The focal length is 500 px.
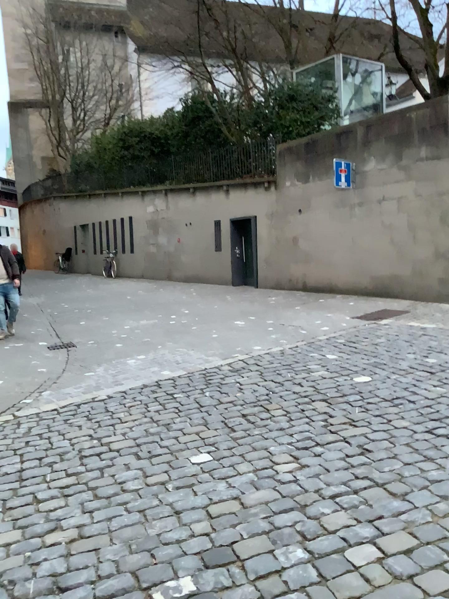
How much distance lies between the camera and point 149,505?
2.54 meters

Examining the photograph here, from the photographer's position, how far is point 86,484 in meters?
2.85

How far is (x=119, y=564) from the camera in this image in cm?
206

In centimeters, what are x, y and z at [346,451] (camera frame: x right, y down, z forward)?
(73, 95, 297)

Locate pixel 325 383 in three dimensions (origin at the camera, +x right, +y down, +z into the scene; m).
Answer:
(0.90, 0.80, 4.39)

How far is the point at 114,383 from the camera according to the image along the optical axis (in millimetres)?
4848

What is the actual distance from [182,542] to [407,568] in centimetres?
92

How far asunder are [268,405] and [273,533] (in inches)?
72.3

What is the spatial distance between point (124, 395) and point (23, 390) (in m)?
1.11

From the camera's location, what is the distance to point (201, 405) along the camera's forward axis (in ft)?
13.6

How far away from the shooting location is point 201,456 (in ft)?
10.2

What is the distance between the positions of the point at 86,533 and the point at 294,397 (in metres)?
2.18

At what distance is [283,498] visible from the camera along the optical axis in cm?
247

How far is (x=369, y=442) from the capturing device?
3076 millimetres

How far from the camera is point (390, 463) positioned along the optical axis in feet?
9.05

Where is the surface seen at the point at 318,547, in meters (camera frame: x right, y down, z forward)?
(0.39, 1.05, 2.05)
